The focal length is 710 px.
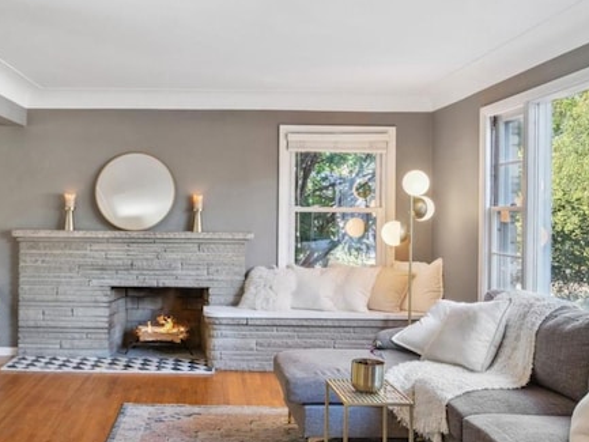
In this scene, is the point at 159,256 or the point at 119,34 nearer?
the point at 119,34

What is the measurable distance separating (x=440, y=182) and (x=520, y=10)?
2.67m

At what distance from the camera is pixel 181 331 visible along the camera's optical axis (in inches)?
259

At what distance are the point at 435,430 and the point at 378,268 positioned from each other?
2971 millimetres

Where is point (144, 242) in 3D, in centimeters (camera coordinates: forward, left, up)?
(625, 136, -20)

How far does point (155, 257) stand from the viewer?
627cm

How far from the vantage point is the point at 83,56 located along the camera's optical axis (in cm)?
495

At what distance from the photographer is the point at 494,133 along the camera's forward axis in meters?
5.62

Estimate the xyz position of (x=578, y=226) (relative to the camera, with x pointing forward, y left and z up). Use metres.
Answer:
(4.75, -1.72, -0.04)

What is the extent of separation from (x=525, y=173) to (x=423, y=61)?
3.54 ft

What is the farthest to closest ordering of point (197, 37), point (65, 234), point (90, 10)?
point (65, 234)
point (197, 37)
point (90, 10)

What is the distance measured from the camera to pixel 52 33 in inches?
169

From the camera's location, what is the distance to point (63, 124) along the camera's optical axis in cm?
636

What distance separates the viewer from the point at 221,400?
4.94 meters

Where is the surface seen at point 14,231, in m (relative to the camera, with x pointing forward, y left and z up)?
(6.11, 2.54, -0.10)

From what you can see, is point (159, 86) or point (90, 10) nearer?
point (90, 10)

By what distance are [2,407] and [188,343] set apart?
2.52m

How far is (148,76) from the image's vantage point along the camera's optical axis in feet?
19.0

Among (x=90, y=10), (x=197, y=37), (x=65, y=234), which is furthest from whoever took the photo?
(x=65, y=234)

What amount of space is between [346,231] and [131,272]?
2.02 metres

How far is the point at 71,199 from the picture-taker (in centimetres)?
626

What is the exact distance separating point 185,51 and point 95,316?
2632mm
